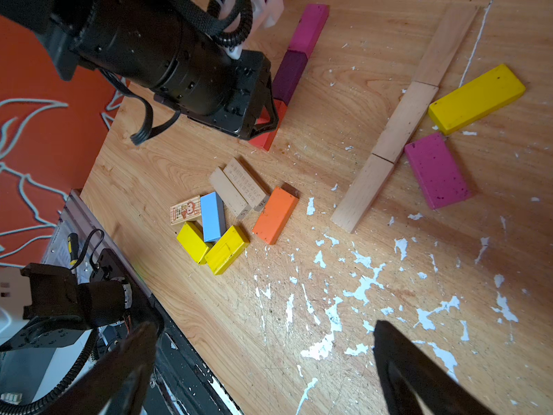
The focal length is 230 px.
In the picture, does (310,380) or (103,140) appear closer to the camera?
(310,380)

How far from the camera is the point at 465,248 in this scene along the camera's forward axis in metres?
0.21

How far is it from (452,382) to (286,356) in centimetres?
22.2

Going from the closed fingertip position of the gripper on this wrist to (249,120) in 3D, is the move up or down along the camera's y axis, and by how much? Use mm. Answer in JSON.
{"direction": "up", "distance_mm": 118}

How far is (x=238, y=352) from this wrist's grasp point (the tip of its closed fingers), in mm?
222

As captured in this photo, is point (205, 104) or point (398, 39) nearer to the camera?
point (205, 104)

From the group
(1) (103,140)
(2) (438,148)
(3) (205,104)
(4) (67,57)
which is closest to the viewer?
(4) (67,57)

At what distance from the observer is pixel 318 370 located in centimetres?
24.2

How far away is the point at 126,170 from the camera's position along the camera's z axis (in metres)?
0.43

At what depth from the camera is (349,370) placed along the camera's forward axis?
0.759 feet

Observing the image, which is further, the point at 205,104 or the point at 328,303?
the point at 328,303

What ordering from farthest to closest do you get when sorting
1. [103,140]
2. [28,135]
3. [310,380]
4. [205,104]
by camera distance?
1. [103,140]
2. [28,135]
3. [310,380]
4. [205,104]

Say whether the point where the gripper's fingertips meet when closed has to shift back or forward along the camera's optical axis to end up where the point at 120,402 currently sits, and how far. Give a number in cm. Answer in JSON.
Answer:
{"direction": "back", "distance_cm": 1.8}

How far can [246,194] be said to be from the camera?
293mm

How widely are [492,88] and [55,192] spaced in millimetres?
728

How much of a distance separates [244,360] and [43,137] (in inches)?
21.12

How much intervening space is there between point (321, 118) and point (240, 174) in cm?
12.1

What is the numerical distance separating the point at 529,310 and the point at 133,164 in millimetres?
543

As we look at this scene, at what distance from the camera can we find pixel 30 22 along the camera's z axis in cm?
10.9

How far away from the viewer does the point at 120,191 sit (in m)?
0.43

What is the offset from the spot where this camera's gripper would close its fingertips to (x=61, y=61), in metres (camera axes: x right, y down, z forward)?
(-0.116, -0.124, 0.025)

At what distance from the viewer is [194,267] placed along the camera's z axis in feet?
1.08

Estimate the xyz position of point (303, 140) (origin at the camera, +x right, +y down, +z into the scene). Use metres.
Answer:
(0.032, -0.078, 0.286)

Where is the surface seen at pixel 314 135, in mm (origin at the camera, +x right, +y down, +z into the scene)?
(44, -82, 281)

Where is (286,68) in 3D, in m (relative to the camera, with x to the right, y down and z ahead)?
(0.012, -0.169, 0.302)

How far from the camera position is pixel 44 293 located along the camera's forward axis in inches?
10.34

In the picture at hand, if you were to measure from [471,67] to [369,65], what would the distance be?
0.304 feet
